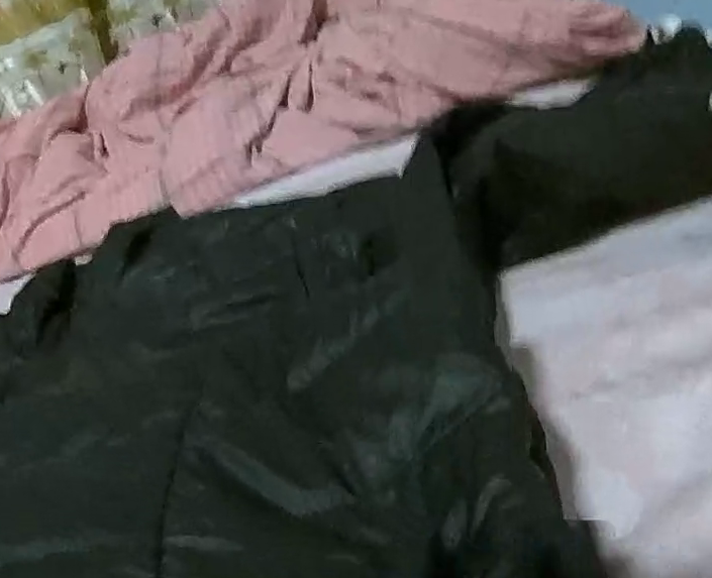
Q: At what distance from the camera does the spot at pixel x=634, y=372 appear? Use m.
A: 0.208 m.
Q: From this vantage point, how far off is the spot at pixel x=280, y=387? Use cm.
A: 25.1 cm.
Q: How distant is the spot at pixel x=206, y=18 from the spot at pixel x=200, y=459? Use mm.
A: 751 mm.
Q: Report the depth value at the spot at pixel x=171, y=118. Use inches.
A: 29.7 in.
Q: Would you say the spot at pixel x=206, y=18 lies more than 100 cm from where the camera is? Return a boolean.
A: False
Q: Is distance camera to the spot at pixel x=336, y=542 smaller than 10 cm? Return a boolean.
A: False
